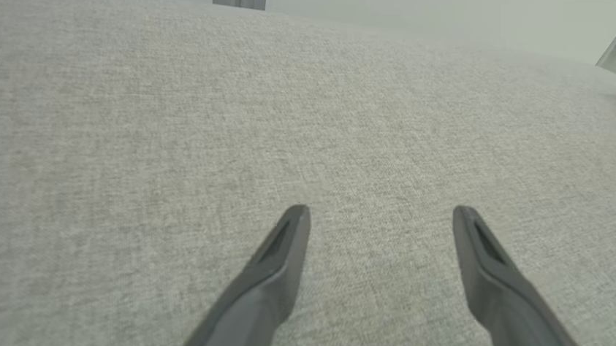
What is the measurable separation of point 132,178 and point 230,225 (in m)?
0.037

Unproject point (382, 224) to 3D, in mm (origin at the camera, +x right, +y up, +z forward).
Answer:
(28, -19, 130)

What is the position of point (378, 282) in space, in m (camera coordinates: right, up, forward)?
(0.023, -0.036, 0.112)

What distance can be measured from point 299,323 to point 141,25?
189mm

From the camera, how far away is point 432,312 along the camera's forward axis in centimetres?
10.7

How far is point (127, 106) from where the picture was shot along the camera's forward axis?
0.506ft

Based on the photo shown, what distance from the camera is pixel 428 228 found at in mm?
133

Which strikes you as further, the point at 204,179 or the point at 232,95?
the point at 232,95

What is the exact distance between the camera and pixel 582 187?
0.577 feet

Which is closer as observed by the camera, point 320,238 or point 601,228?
point 320,238

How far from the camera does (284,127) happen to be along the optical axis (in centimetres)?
16.3

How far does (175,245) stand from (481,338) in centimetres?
9.9

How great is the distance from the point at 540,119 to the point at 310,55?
16.3 cm

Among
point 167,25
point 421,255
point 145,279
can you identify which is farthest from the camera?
point 167,25

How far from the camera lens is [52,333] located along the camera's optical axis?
89 mm

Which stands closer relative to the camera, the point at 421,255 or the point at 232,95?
the point at 421,255

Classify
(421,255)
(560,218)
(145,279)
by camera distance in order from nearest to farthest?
1. (145,279)
2. (421,255)
3. (560,218)

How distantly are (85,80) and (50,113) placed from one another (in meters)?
0.025

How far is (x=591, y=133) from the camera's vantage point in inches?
9.21

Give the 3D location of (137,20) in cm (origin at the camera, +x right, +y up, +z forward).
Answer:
(-9.3, 8.5, 22.0)

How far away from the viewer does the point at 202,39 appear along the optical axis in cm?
21.4

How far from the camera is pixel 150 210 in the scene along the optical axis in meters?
0.119

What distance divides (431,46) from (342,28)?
0.084m
